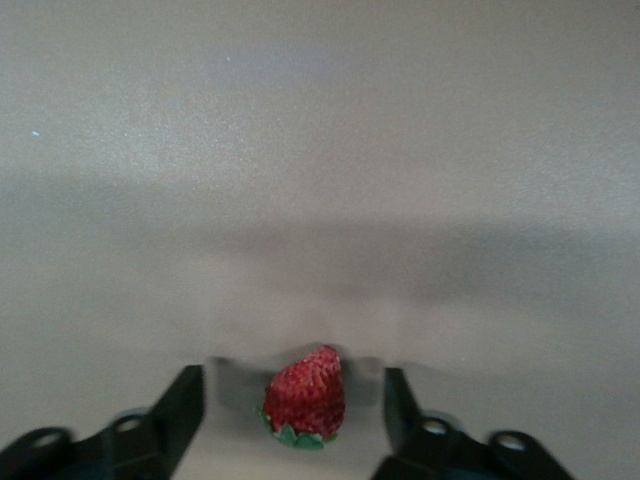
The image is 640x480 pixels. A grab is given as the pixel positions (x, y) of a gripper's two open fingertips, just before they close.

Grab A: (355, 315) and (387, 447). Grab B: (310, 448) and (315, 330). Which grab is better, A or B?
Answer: B

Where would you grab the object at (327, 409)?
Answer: [[237, 377], [372, 404]]

